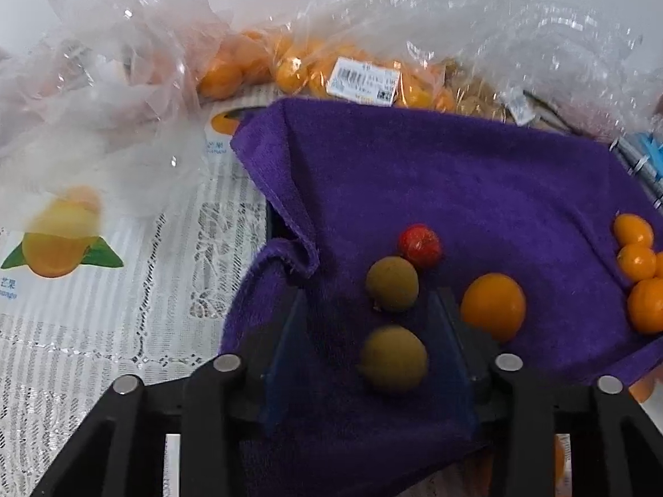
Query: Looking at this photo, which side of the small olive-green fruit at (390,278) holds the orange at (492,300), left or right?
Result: right
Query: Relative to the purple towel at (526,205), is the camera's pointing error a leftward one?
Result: yes
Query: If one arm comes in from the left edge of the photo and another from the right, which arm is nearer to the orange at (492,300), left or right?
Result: right
